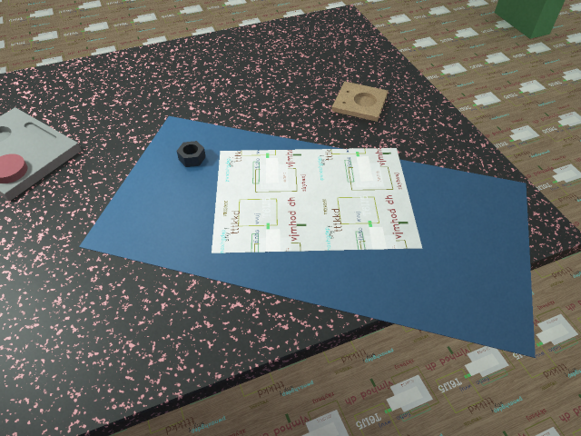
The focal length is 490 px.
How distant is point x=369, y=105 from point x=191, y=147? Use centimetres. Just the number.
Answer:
33.6
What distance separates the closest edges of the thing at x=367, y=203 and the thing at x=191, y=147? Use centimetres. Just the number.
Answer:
2.3
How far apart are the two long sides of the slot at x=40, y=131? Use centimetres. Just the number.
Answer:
1.5
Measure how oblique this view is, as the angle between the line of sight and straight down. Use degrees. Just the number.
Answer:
40
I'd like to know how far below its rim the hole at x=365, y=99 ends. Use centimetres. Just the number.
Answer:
0.8
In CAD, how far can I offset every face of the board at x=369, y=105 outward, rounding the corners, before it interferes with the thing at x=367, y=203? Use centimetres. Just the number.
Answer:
7.1
